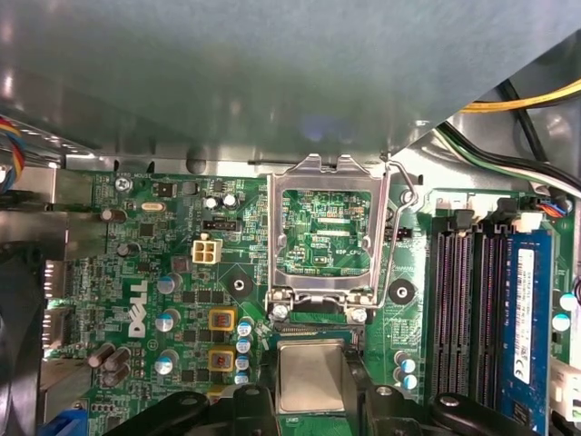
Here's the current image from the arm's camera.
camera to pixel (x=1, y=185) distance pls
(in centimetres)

12.1 centimetres

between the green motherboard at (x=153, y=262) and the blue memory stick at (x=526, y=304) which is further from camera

the green motherboard

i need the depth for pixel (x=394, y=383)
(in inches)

6.5 inches

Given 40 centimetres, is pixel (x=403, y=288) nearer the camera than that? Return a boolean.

true

